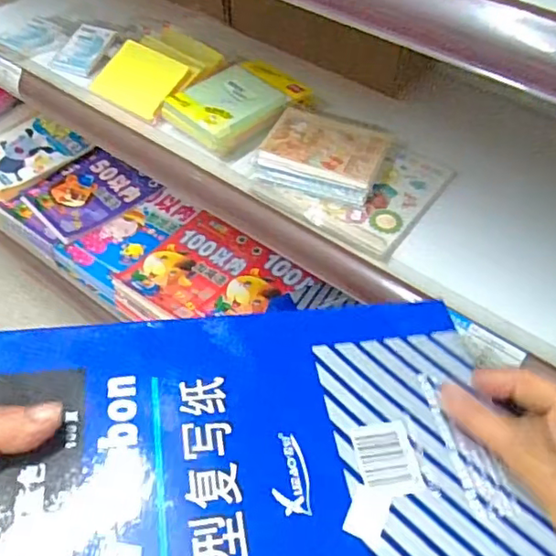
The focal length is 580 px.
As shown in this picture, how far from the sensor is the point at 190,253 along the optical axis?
835mm

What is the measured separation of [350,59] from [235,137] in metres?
0.217

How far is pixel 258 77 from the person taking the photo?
640 millimetres

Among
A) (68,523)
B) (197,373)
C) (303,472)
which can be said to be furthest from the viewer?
(197,373)

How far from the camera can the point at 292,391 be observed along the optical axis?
30.3 centimetres

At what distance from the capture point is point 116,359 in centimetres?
30.2

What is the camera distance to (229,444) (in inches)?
11.04

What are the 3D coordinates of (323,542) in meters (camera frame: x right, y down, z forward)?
(0.020, 0.116, 0.254)

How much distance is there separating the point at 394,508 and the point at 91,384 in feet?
0.518

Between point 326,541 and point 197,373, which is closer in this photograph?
point 326,541

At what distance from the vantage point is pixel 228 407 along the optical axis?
293mm

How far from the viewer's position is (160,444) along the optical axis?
0.277 meters

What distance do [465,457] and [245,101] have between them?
435 mm

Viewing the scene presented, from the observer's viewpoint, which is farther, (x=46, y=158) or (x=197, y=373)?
(x=46, y=158)

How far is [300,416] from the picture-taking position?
0.295 metres

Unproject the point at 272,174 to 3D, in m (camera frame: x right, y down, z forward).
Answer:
(-0.005, -0.101, 0.561)

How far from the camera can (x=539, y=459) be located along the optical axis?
10.29 inches

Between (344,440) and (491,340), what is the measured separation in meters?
0.235

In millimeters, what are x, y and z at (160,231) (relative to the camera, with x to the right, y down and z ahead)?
(-180, -71, 883)

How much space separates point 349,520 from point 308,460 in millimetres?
33

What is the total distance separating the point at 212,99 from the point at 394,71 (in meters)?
0.236

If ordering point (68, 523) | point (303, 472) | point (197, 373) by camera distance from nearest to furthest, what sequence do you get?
point (68, 523) < point (303, 472) < point (197, 373)
